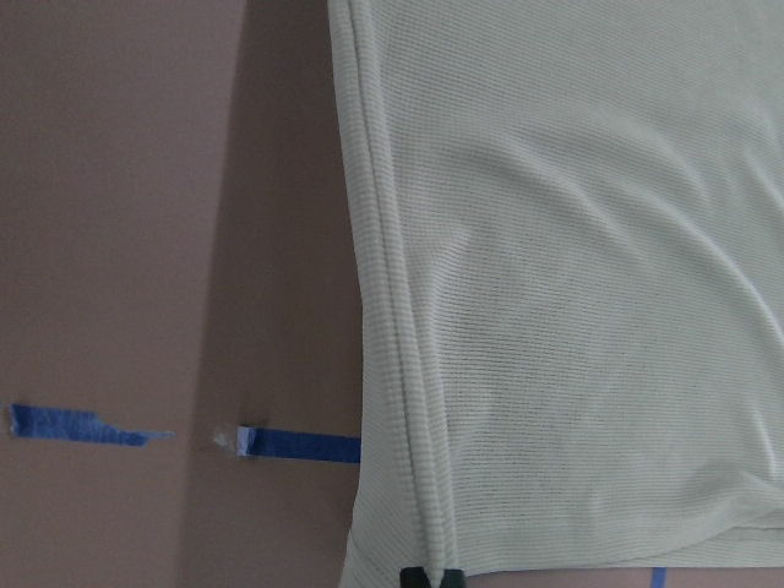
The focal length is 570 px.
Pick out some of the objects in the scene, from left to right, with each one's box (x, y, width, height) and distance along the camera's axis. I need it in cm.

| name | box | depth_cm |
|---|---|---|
| blue tape strip | [10, 404, 164, 43] | 18.2 |
| blue tape strip | [238, 426, 122, 37] | 21.0 |

